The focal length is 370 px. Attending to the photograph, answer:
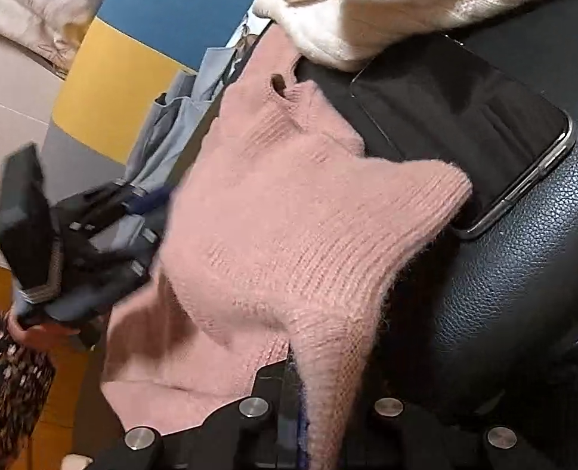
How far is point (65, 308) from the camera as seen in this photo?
233 mm

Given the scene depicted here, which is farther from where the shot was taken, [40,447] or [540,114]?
[40,447]

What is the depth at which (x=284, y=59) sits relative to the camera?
0.36 meters

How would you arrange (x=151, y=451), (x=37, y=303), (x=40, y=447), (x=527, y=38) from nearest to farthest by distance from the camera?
(x=151, y=451), (x=527, y=38), (x=37, y=303), (x=40, y=447)

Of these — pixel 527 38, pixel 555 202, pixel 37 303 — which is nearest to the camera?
pixel 555 202

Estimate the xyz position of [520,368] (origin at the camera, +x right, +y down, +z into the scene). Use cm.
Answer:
(9.2, 5.4, 12.0)

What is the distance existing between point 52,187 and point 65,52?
480mm

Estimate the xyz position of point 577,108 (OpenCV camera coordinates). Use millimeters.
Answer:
(115, -52, 108)

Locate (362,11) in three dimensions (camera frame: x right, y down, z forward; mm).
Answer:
(45, -144, 203)

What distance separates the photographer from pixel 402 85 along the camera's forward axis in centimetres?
19.8

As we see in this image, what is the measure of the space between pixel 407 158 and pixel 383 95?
5.7cm

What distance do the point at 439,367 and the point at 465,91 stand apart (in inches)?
5.14

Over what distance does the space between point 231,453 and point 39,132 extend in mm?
1553

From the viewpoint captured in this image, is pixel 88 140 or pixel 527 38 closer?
pixel 527 38

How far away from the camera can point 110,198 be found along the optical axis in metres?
0.30

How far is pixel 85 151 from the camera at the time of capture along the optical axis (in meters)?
1.06

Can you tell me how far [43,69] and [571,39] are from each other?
1.50 metres

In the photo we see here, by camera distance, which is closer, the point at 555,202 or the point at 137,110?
the point at 555,202

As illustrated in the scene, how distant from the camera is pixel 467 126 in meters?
0.15

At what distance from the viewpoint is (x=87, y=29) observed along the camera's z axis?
0.95 meters

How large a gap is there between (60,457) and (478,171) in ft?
4.83

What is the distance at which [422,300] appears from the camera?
0.15 m

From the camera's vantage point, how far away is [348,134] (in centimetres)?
21.7
